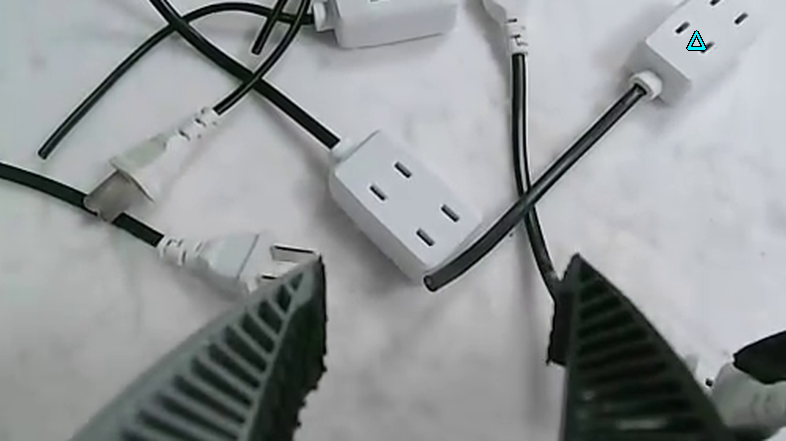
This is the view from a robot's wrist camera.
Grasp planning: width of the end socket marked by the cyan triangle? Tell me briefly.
Best guess: 0.025m.
